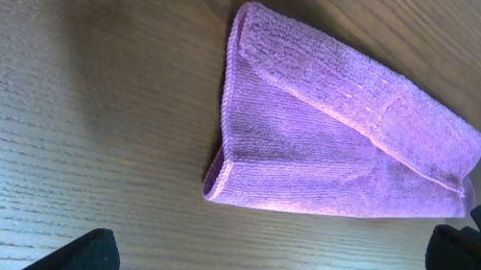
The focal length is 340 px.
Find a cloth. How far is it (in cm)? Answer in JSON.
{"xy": [347, 147], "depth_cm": 25.9}
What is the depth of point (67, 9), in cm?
15.5
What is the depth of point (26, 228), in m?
0.165
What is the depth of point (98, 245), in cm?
8.8
